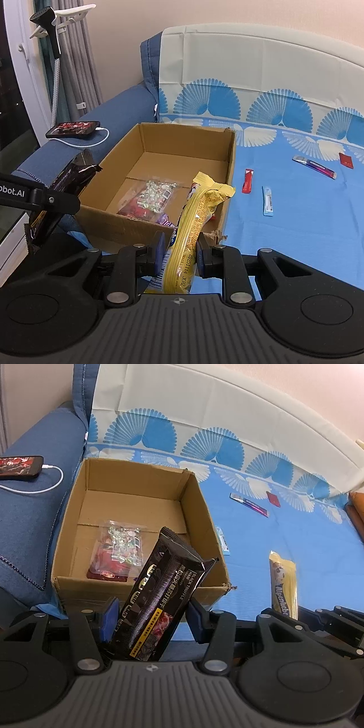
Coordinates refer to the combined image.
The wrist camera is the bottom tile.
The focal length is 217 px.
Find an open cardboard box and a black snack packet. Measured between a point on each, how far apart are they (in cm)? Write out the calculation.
Open cardboard box: pixel (205, 517), depth ≈ 44.8 cm
Black snack packet: pixel (162, 586), depth ≈ 14.7 cm
Offset in the image plane ≈ 13.9 cm
Depth offset = 44.8 - 14.7 = 30.1 cm
Distance = √(offset in the image plane² + depth offset²) = √(13.9² + 30.1²) = 33.2 cm
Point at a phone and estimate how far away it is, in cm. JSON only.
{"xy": [7, 468], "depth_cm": 33.7}
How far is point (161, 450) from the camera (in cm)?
76.7
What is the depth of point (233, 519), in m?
0.649
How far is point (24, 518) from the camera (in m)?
0.322
